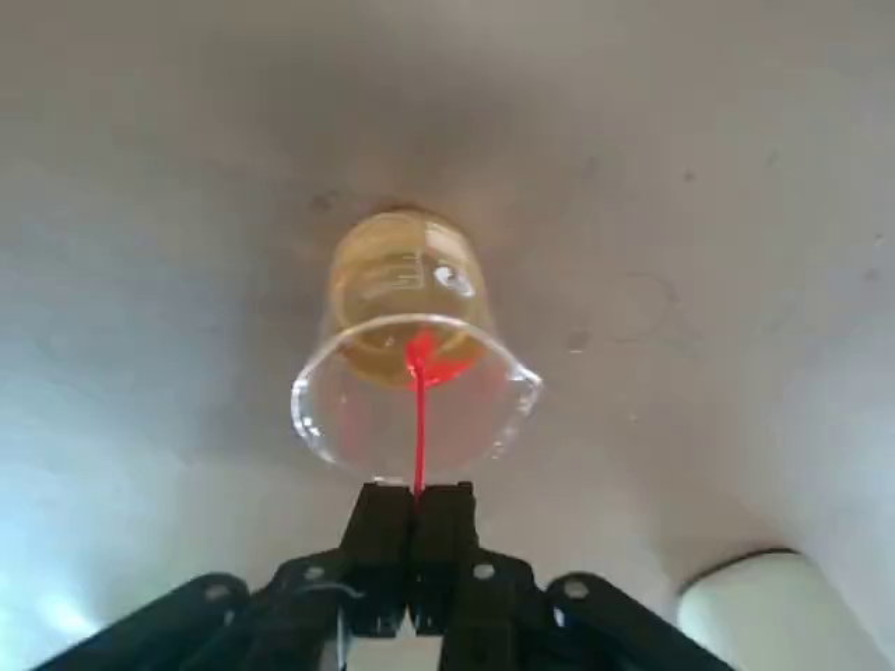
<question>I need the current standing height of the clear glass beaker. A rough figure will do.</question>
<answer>roughly 0.10 m</answer>
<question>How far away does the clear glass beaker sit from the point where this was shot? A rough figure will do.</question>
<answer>roughly 0.19 m</answer>
